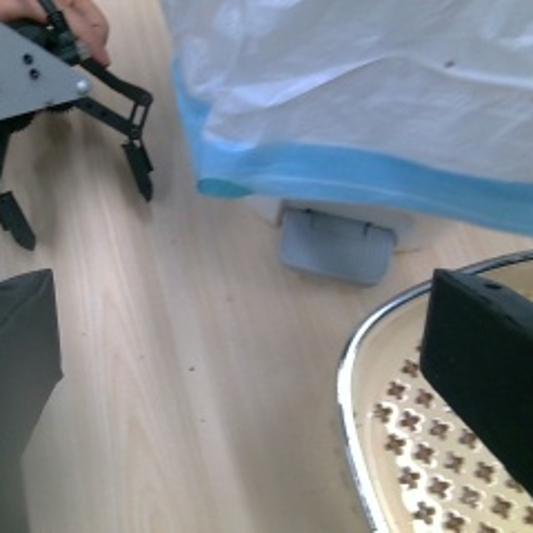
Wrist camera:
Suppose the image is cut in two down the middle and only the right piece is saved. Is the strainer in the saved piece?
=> Yes.
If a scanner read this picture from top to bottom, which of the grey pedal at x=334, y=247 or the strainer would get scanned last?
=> The strainer.
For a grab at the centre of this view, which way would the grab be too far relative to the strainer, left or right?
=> Left.
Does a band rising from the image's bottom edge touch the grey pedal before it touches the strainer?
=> No.
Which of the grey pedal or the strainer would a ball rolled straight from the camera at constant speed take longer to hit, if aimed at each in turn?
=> The grey pedal.
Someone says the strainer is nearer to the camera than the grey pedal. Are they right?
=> Yes.
